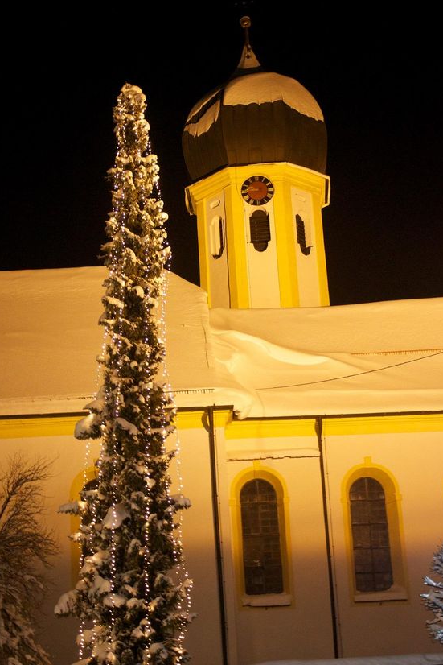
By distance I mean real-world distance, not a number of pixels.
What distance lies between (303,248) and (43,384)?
1189cm

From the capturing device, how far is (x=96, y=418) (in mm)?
14765

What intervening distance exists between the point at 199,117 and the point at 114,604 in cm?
2174

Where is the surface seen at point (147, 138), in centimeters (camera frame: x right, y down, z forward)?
(-104, -272, 1571)

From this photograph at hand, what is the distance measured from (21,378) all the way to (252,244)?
10.8 metres

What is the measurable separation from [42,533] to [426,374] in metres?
8.49

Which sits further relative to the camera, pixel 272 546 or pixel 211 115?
pixel 211 115

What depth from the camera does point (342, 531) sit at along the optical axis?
21621 mm

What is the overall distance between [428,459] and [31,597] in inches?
324

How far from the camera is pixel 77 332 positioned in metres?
22.8

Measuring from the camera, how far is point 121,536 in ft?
46.6

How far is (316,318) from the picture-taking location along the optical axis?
25778 millimetres

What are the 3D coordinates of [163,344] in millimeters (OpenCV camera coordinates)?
(-803, 162, 15543)

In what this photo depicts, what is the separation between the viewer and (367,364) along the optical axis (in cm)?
2348

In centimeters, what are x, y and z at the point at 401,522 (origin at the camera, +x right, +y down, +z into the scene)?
(349, 367, 2185)

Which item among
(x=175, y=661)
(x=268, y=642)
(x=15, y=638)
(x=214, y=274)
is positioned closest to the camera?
(x=175, y=661)

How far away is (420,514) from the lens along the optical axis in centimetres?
2193

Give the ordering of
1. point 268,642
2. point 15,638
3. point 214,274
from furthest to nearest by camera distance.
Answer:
1. point 214,274
2. point 268,642
3. point 15,638

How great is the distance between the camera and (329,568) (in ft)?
70.0

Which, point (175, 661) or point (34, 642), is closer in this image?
point (175, 661)

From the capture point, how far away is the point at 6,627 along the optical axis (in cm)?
1697

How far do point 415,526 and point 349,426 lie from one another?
230 centimetres

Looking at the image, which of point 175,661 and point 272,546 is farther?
point 272,546
